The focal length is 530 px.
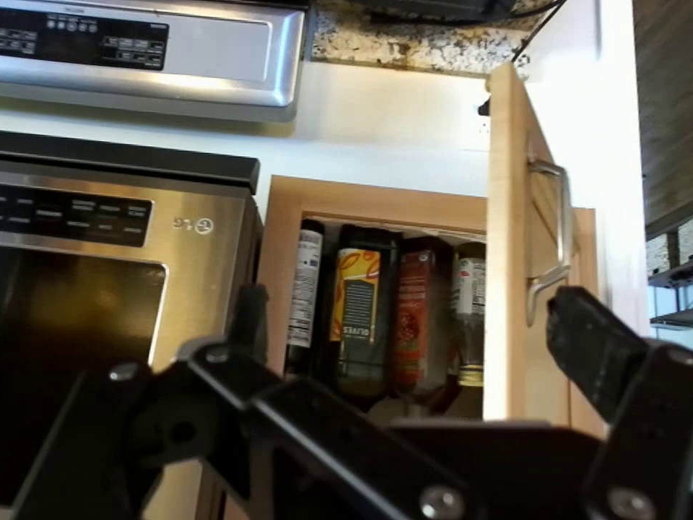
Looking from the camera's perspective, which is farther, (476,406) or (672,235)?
(672,235)

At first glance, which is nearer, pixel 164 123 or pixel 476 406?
pixel 476 406

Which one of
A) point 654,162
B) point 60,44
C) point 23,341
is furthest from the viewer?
point 654,162

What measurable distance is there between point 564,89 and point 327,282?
709 millimetres

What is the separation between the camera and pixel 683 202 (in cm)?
396.6

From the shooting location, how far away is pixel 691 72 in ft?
8.75

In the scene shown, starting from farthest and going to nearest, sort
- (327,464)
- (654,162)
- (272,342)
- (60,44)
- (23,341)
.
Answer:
1. (654,162)
2. (60,44)
3. (272,342)
4. (23,341)
5. (327,464)

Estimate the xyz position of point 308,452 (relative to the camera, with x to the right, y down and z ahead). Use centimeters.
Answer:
(-0.6, 3.0, 8.2)

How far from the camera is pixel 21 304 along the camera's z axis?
0.48 m

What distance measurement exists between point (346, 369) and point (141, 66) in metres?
0.61

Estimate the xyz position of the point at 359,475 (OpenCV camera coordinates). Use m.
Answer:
(0.002, 0.030, 0.074)

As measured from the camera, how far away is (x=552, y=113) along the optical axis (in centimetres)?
105.2

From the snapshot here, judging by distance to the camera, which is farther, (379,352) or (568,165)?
(568,165)

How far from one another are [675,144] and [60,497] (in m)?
3.82

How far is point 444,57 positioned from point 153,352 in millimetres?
823

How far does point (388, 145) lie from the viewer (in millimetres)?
996

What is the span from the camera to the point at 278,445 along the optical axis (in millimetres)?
90

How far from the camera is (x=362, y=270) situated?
2.077 feet

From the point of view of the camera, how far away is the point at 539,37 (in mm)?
1088

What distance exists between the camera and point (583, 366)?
145mm

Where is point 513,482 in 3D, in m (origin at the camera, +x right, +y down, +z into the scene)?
(0.026, 0.035, 0.085)

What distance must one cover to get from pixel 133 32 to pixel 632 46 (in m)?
0.96

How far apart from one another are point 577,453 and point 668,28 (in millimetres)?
2872
